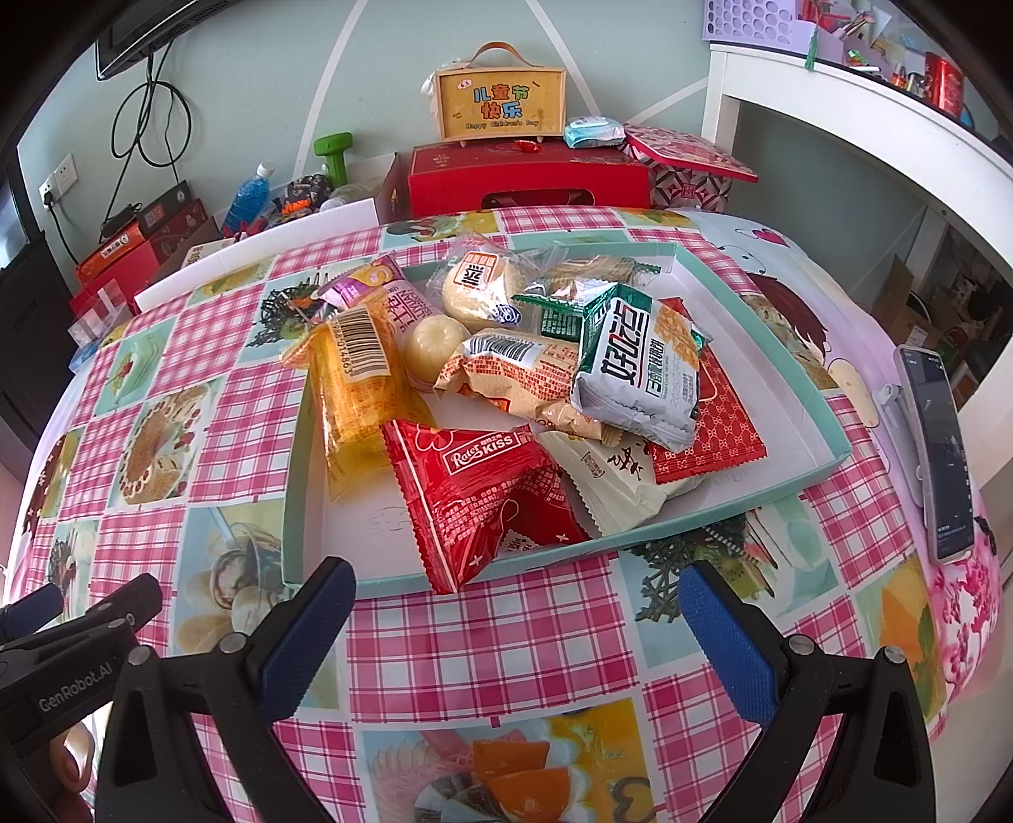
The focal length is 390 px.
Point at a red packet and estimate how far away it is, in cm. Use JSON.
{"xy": [480, 492], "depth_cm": 13.3}
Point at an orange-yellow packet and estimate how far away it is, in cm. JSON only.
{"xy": [349, 355], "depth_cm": 17.2}
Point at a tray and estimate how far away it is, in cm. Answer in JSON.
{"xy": [367, 527], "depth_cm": 18.0}
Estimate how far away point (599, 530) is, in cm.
15.7
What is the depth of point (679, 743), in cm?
11.8
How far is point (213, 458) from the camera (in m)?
0.21
